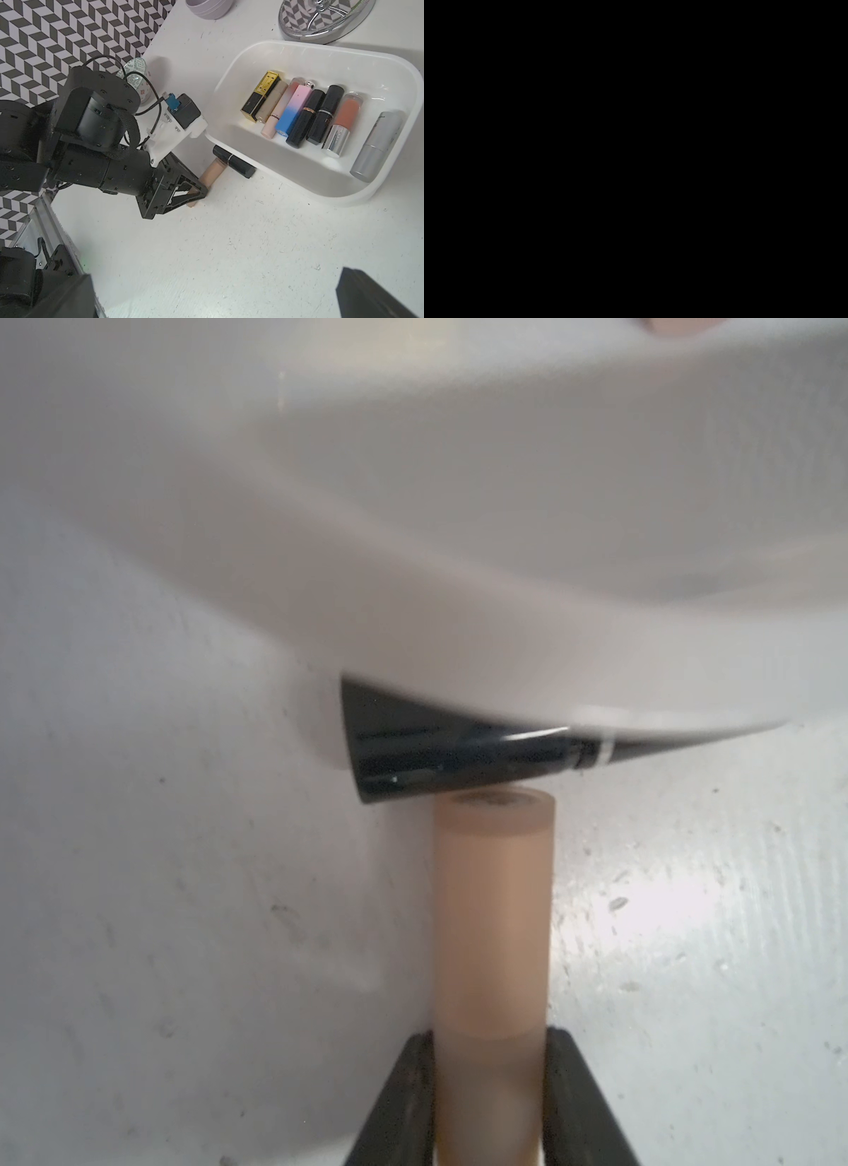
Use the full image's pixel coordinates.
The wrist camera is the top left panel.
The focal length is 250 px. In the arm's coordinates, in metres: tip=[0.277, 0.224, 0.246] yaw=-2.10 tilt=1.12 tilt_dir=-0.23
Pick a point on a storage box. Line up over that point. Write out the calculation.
Storage box: pixel (329, 49)
Where the gripper would land: (322, 303)
Offset right in the picture ≈ 0.079 m
Offset up in the picture ≈ 0.243 m
Picture right, in the arm's axes = (cos(yaw), sin(yaw)) = (cos(-2.10), sin(-2.10)) = (-0.505, -0.863)
Picture up, in the arm's axes = (-sin(yaw), cos(yaw)) = (0.863, -0.505)
Move = offset right × picture right + offset up × picture up = 0.079 × (-0.505, -0.863) + 0.243 × (0.863, -0.505) = (0.170, -0.191) m
Goal = tip + move = (0.277, 0.224) + (0.170, -0.191) = (0.447, 0.033) m
Distance to move = √(0.170² + (-0.191)²) = 0.256 m
Lined up before the move (within 0.02 m)? 0.256 ≥ 0.02, so no
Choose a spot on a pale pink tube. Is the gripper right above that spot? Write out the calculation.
Pale pink tube: pixel (272, 122)
Where the gripper would land: (322, 303)
Offset right in the picture ≈ -0.013 m
Offset up in the picture ≈ 0.207 m
Picture right, in the arm's axes = (cos(yaw), sin(yaw)) = (cos(-2.10), sin(-2.10)) = (-0.505, -0.863)
Picture up, in the arm's axes = (-sin(yaw), cos(yaw)) = (0.863, -0.505)
Move = offset right × picture right + offset up × picture up = -0.013 × (-0.505, -0.863) + 0.207 × (0.863, -0.505) = (0.185, -0.093) m
Goal = tip + move = (0.277, 0.224) + (0.185, -0.093) = (0.462, 0.131) m
Distance to move = √(0.185² + (-0.093)²) = 0.207 m
Lined up (within 0.02 m)? 0.207 ≥ 0.02, so no
